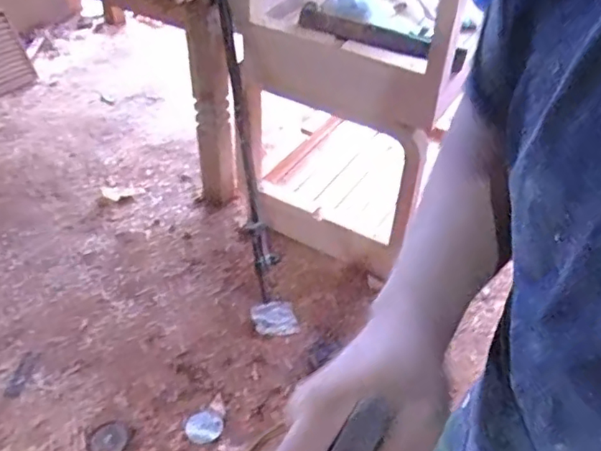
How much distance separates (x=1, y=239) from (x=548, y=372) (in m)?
1.944

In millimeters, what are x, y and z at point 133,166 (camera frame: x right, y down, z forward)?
(-644, -229, 2202)

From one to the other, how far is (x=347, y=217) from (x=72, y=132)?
1286 mm

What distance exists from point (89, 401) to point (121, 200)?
32.37 inches

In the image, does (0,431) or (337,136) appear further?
(337,136)

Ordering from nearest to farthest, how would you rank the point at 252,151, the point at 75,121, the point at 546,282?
the point at 546,282, the point at 252,151, the point at 75,121

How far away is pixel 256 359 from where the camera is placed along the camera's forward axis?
1.521m

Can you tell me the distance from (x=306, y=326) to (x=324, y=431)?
1.335 metres

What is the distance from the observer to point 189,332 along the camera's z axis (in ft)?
5.225

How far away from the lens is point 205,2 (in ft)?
5.121

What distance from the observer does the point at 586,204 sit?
0.246 metres

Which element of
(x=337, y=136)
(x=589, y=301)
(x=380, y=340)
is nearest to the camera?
(x=589, y=301)

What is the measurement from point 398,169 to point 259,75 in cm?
71.5

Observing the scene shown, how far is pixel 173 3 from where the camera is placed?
1474 mm

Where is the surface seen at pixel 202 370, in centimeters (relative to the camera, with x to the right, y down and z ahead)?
(-25.8, 38.5, 149.5)

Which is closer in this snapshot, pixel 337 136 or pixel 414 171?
pixel 414 171

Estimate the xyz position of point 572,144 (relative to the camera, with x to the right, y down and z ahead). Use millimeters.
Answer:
(126, -37, 257)

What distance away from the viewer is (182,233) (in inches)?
75.62

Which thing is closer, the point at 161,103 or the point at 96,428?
the point at 96,428

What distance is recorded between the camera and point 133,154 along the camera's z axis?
7.436 feet

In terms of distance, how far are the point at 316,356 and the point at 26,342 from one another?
804mm

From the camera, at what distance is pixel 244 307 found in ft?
5.441

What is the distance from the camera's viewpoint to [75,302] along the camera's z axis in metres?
1.692
